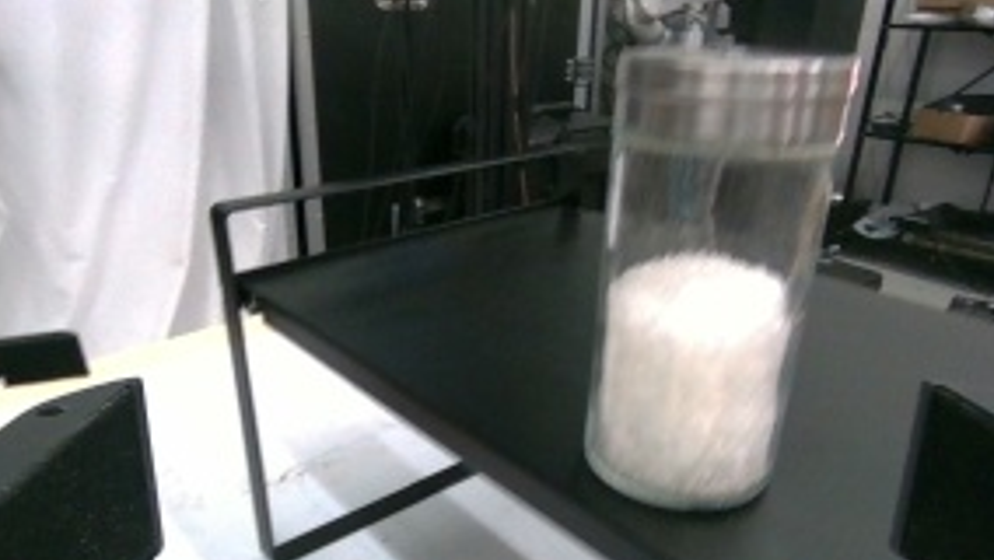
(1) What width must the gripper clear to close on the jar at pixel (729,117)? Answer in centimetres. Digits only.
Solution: 4.3
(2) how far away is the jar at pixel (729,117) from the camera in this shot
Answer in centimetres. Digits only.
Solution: 14.3
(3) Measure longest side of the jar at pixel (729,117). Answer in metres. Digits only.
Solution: 0.100
